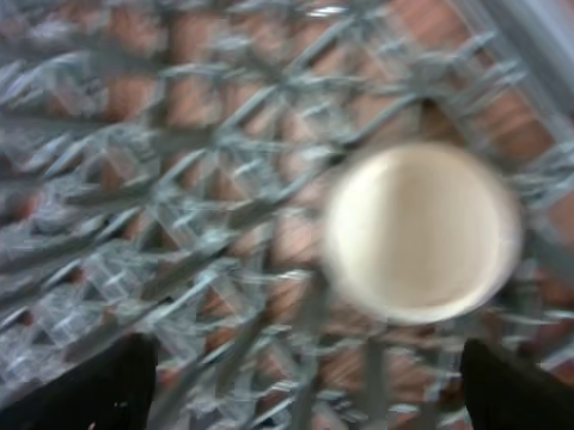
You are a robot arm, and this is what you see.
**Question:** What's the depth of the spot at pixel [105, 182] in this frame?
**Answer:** 24.6 centimeters

